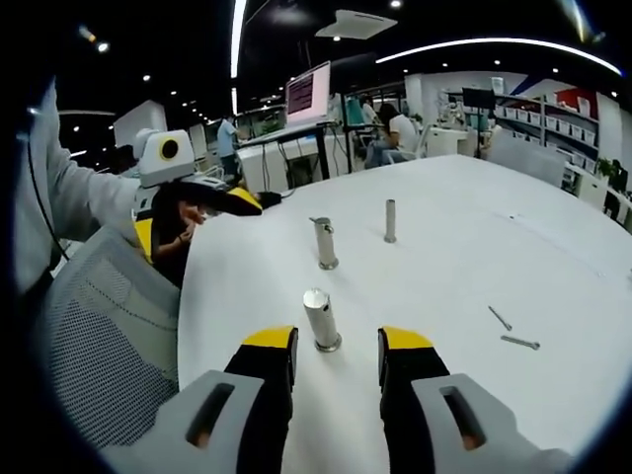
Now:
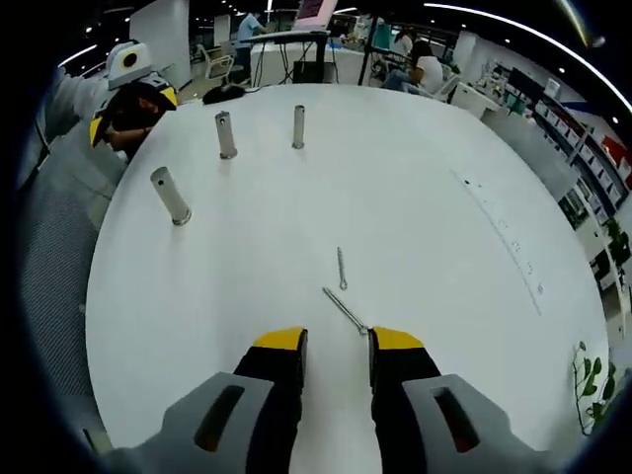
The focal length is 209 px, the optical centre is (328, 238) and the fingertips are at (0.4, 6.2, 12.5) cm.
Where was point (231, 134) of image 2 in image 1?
[330, 242]
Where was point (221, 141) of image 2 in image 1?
[321, 251]
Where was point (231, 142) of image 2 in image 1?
[331, 251]
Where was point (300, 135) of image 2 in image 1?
[393, 228]
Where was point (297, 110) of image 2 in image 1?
[389, 204]
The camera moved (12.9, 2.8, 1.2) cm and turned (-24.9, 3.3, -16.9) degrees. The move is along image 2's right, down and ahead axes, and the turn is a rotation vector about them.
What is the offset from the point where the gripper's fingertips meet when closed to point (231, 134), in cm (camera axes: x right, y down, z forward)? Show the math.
In image 1: (330, 242)
Lens distortion: too large to triangulate
Depth by eye ≈ 22.5 cm
Right of the camera ≈ -12.5 cm
Down from the camera ≈ -13.4 cm
From the fingertips = (right, down, depth) − fingertips = (-12.5, -13.4, 22.5) − (0.4, 6.2, 12.5) = (-12.9, -19.6, 10.0) cm
If I closed now, would that point be between the fingertips? no
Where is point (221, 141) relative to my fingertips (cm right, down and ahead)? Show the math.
In image 1: (321, 251)
Lens distortion: too large to triangulate
Depth by eye ≈ 22.5 cm
Right of the camera ≈ -13.9 cm
Down from the camera ≈ -12.6 cm
From the fingertips = (right, down, depth) − fingertips = (-13.9, -12.6, 22.5) − (0.4, 6.2, 12.5) = (-14.3, -18.8, 10.0) cm
If I closed now, would that point be between the fingertips? no
